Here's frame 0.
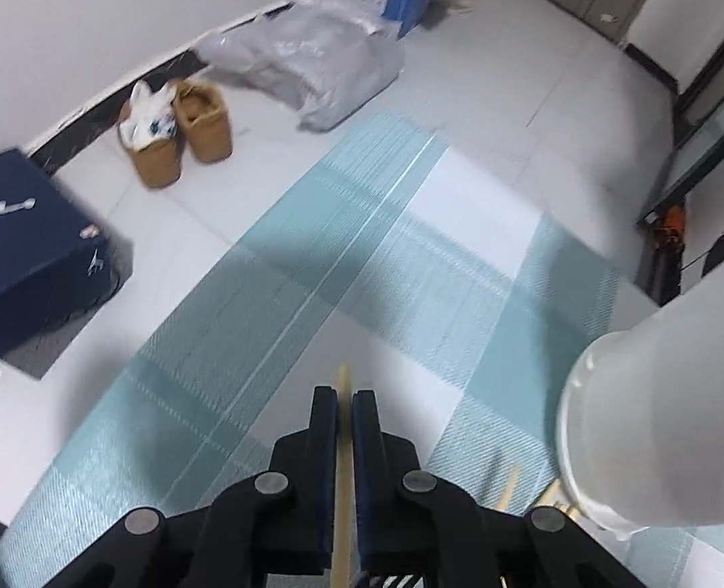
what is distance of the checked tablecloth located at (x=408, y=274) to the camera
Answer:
0.214 metres
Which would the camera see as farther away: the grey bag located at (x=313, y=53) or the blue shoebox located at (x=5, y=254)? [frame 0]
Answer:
The grey bag
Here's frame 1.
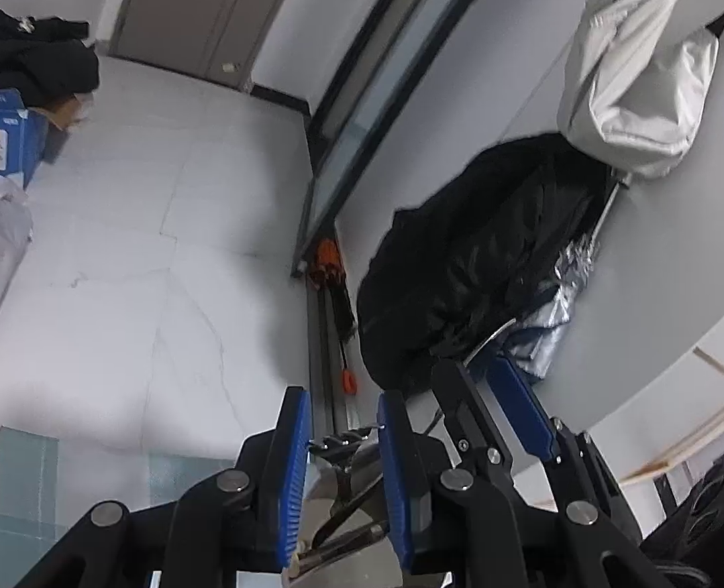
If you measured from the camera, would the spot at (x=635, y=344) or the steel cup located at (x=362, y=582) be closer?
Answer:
The steel cup located at (x=362, y=582)
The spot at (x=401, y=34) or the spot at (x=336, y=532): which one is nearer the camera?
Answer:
The spot at (x=336, y=532)
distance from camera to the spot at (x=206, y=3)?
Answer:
1.689 metres
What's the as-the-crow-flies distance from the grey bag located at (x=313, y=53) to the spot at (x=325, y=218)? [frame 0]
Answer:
0.697 metres
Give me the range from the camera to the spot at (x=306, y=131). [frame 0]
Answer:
0.823 metres
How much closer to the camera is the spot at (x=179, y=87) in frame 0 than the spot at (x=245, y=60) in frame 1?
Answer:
1.277 metres
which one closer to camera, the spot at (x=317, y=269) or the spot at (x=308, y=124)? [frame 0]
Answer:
The spot at (x=317, y=269)
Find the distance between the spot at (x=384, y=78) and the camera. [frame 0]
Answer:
0.873 metres
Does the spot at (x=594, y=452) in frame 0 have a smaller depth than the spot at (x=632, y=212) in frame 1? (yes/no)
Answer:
Yes
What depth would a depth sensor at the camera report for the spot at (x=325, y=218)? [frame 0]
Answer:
0.219 metres
